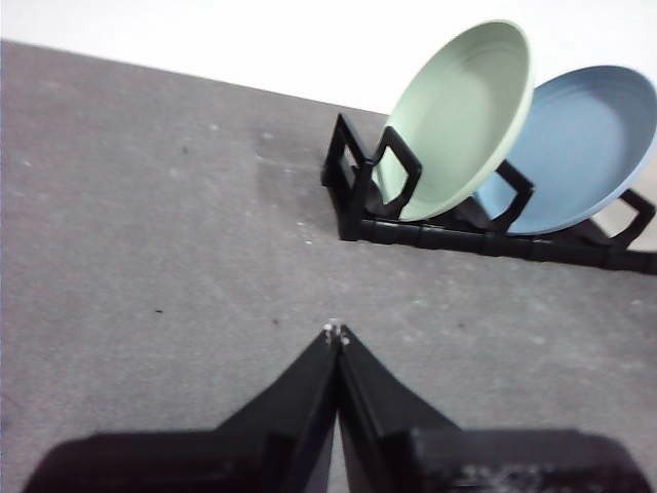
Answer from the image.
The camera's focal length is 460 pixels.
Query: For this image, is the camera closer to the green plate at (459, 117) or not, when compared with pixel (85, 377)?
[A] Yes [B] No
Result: B
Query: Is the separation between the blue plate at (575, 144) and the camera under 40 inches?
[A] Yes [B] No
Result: A
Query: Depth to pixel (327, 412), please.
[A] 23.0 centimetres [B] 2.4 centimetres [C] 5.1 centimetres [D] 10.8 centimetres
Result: D
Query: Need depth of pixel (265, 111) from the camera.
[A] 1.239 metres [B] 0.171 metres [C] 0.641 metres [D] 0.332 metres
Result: C
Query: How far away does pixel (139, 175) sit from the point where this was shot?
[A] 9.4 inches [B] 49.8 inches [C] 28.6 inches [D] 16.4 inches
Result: D
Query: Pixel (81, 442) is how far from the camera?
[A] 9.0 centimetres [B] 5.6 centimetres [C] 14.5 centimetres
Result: B
